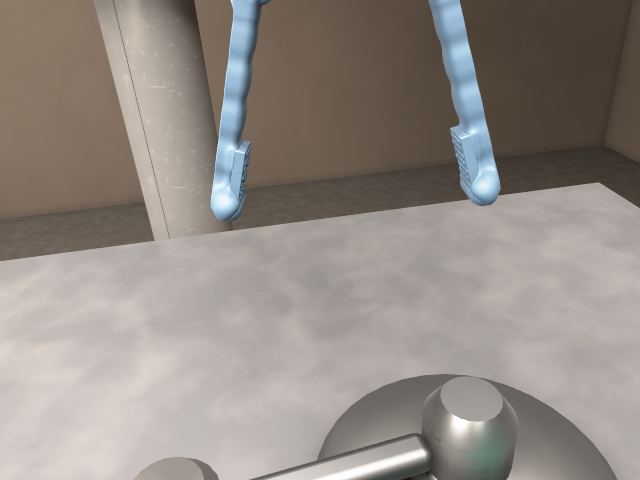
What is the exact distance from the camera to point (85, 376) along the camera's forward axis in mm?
382

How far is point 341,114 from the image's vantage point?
255.8 cm

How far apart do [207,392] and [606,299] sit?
313 mm

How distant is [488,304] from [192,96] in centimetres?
61.8

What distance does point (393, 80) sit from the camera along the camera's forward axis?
2518 millimetres

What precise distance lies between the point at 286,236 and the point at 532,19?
2422 mm

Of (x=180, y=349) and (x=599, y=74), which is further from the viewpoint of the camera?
(x=599, y=74)

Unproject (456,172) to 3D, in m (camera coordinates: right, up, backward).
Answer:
(0.687, 0.340, -2.668)

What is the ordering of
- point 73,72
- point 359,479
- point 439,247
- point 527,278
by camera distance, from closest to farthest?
1. point 359,479
2. point 527,278
3. point 439,247
4. point 73,72

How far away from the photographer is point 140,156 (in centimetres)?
89.1

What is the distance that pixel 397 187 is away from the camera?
2.558m

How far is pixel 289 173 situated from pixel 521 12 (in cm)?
132.0

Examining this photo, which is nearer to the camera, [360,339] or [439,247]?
[360,339]

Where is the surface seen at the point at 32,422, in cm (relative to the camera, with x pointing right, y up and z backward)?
(-18.8, -11.9, -34.7)

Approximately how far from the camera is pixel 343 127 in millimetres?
2591

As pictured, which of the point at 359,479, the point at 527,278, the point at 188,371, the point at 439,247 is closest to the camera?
the point at 359,479

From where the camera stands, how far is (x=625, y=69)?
262.1 cm

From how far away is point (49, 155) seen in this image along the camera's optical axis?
2.440 m

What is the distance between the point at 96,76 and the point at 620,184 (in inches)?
94.16

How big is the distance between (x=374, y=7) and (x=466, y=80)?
2.299 m

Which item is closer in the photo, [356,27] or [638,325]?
[638,325]

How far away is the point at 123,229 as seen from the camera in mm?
2366

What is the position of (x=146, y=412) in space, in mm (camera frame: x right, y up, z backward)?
(-114, -113, -348)
